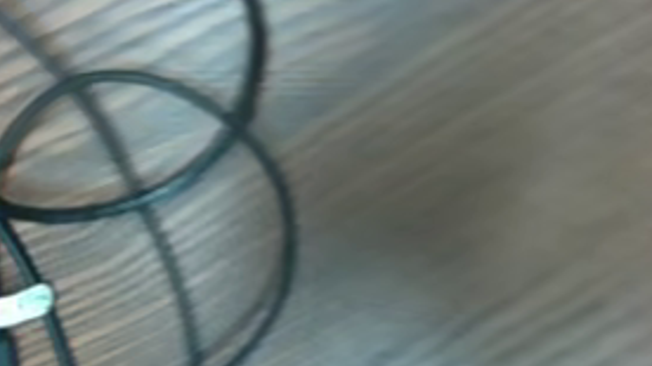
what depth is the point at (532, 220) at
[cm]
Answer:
About 25.0 centimetres.
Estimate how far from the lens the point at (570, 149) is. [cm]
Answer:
About 24.7 centimetres.
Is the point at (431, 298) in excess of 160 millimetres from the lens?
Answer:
Yes.
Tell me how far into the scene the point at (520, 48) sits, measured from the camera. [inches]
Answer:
About 9.5 inches.
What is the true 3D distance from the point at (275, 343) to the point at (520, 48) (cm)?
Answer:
About 12.4 centimetres.
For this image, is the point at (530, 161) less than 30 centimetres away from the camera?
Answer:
Yes.
